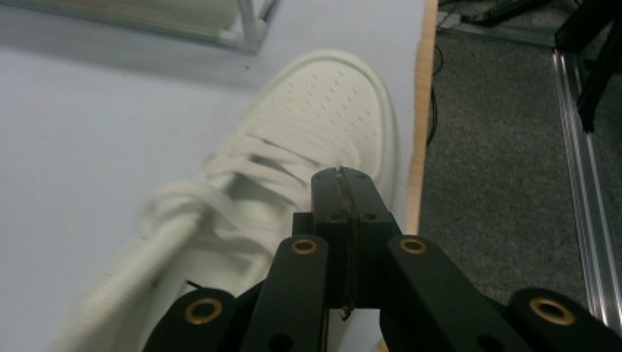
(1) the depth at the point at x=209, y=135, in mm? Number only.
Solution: 228
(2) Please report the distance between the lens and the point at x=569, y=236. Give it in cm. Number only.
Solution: 82.4
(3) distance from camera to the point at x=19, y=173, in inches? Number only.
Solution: 8.4
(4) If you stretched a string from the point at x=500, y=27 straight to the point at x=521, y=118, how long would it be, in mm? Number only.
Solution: 381
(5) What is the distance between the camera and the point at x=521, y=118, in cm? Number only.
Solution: 97.0
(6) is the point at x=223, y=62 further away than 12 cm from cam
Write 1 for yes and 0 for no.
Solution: 1
